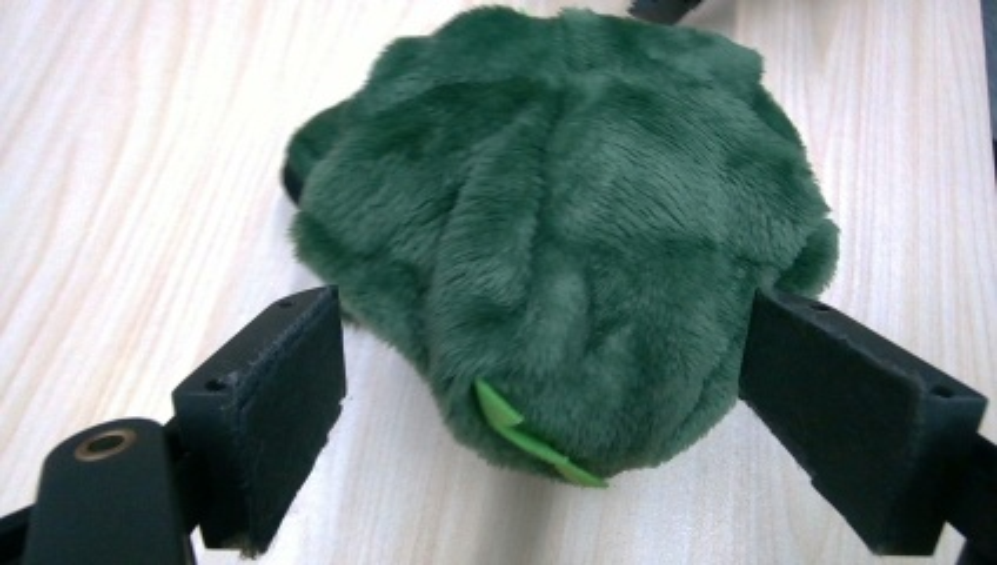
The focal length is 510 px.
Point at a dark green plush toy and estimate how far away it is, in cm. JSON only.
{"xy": [563, 224], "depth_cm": 12.1}
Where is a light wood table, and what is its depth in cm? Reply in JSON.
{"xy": [142, 142], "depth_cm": 21.6}
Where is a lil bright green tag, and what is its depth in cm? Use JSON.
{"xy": [499, 413], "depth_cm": 11.7}
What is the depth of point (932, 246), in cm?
19.3
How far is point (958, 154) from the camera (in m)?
0.203
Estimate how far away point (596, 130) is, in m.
0.126
